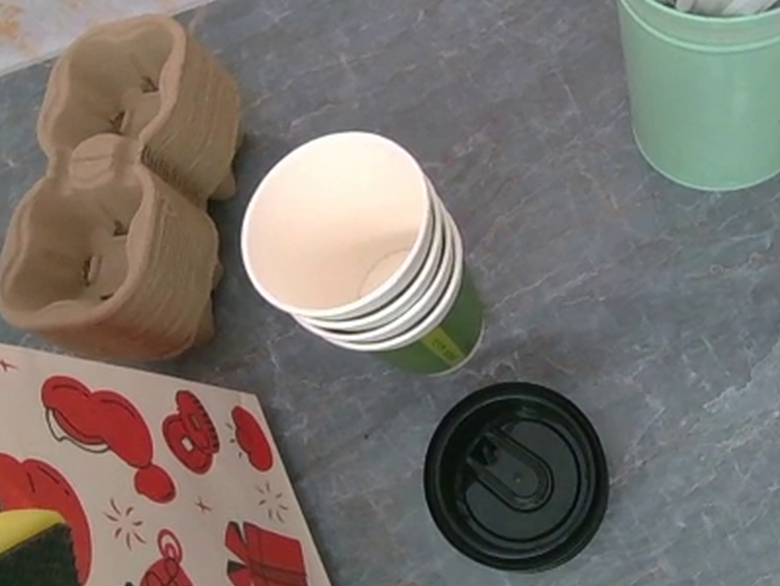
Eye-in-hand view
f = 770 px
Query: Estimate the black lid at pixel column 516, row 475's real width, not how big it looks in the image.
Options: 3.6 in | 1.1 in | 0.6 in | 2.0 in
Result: 3.6 in
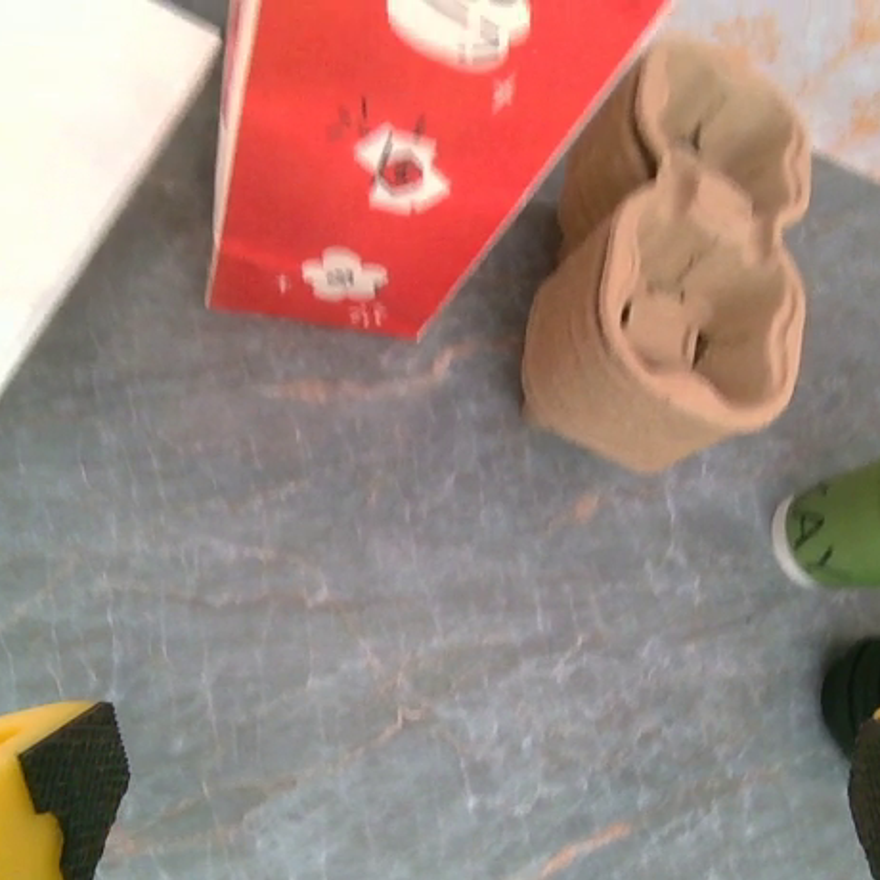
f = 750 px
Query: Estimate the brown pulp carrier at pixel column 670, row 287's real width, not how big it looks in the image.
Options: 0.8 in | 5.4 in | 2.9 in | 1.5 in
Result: 5.4 in
